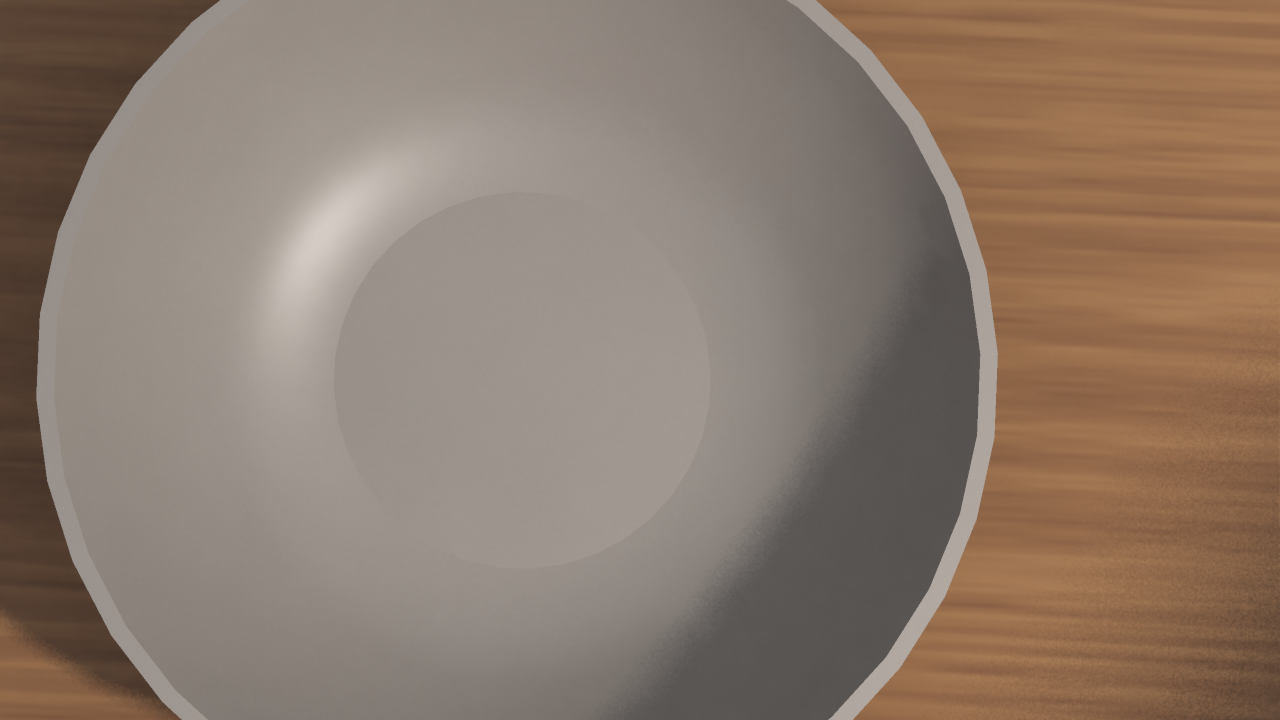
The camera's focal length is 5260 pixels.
| the bowl at pixel (517, 364) to the spot at pixel (783, 153) straight line | 6 centimetres |
| the spot at pixel (249, 143) to the spot at pixel (1200, 298) straight line | 17 centimetres |
| the spot at pixel (479, 252) to the spot at pixel (149, 661) straight line | 10 centimetres |
| the spot at pixel (520, 594) to the spot at pixel (674, 419) straight line | 4 centimetres |
